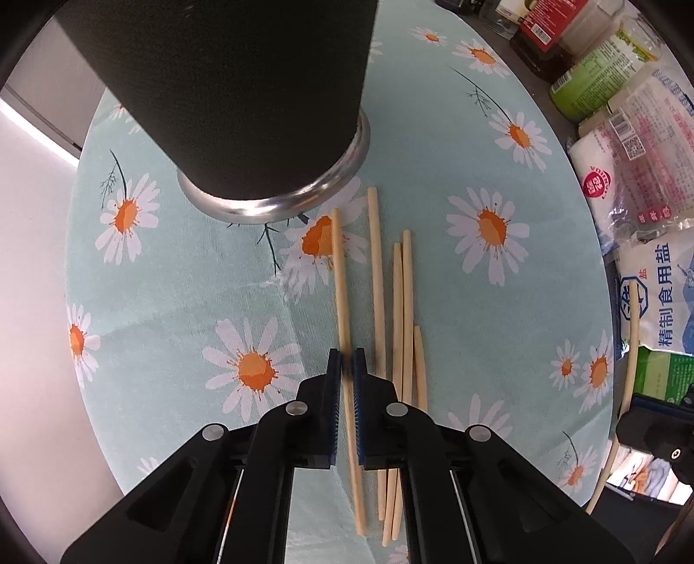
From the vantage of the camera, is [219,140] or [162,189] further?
[162,189]

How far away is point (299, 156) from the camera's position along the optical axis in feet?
0.333

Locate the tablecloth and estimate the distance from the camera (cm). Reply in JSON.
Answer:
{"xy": [174, 282], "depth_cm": 12.5}

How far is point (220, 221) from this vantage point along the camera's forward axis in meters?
0.130

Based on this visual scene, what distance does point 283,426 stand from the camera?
7.0cm

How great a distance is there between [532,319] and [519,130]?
0.148 m

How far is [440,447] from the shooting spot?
61 millimetres

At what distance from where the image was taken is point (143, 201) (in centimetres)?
12.7

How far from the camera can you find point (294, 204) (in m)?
0.129

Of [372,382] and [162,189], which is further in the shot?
[162,189]

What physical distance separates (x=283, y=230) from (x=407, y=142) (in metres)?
0.092

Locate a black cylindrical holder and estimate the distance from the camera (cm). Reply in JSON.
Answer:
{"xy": [243, 96], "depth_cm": 5.6}

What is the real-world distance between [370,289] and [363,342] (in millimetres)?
27

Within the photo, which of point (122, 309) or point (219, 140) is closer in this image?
point (219, 140)

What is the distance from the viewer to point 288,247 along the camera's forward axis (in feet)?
0.431

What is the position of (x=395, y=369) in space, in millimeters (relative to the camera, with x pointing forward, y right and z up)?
(128, 23, -39)

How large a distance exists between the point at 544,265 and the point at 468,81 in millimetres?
158

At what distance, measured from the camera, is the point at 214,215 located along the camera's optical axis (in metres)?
0.129

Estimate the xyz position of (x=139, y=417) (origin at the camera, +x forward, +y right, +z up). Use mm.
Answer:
(115, -130, -79)
